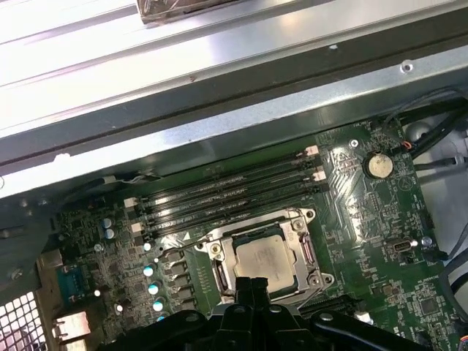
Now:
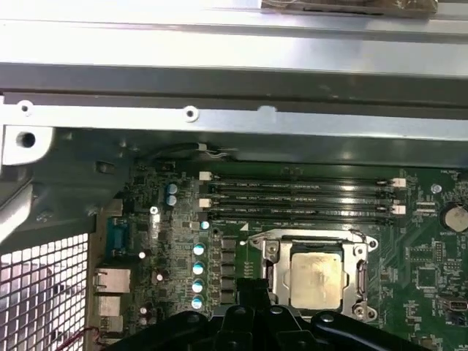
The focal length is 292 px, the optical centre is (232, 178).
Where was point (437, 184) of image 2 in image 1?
[353, 139]
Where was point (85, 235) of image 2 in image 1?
[30, 293]
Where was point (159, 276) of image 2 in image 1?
[118, 307]
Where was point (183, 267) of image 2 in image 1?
[141, 291]
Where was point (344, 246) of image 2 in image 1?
[282, 225]
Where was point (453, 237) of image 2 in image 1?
[383, 183]
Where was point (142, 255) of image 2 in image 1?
[97, 293]
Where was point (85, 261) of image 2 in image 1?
[37, 318]
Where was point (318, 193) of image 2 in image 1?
[243, 183]
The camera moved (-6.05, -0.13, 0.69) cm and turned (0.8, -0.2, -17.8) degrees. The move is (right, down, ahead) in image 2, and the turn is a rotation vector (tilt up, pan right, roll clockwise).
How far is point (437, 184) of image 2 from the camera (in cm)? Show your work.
Match in image 1: (353, 139)
Lens distortion: small
With the camera's turn undone = (353, 139) rotated by (-0.8, 0.2, 17.8) degrees = (360, 182)
Disparity in x = 360 - 437 = -77 px
Pixels from centre = 360 - 232 = 128 px
Depth = (focal length × move right - pixels from centre × move ahead) / disparity = (292 × (-6.05) - 128 × 0.69) / (-77) = (-1766.6 - 88.32) / (-77) = -1854.92 / (-77) = 24.1 cm
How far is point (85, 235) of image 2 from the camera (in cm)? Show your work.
Match in image 1: (30, 293)
Lens distortion: small
With the camera's turn undone = (30, 293) rotated by (-0.8, 0.2, 17.8) degrees = (5, 230)
Disparity in x = 5 - 85 = -80 px
Pixels from centre = 5 - 232 = -227 px
Depth = (focal length × move right - pixels from centre × move ahead) / disparity = (292 × (-6.05) - (-227) × 0.69) / (-80) = (-1766.6 - (-156.63)) / (-80) = -1609.97 / (-80) = 20.1 cm
